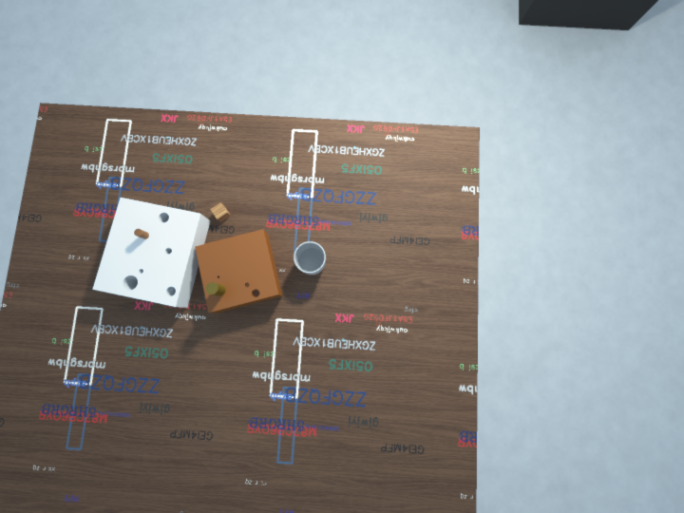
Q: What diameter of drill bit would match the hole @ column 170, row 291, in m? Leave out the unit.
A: 0.017
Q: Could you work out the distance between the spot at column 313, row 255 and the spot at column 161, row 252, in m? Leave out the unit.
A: 0.263
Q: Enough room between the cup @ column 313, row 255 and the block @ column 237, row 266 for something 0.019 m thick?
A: Yes
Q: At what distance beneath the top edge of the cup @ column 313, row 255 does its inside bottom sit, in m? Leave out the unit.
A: 0.045
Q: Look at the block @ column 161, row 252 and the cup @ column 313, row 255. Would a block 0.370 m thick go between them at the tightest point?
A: No
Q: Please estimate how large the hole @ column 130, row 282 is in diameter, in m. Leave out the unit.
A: 0.026
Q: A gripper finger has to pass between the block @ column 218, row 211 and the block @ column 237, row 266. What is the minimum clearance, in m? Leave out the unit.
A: 0.045
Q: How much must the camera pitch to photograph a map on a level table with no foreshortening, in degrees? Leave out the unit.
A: 9
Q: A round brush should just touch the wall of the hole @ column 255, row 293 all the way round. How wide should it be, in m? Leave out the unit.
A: 0.014
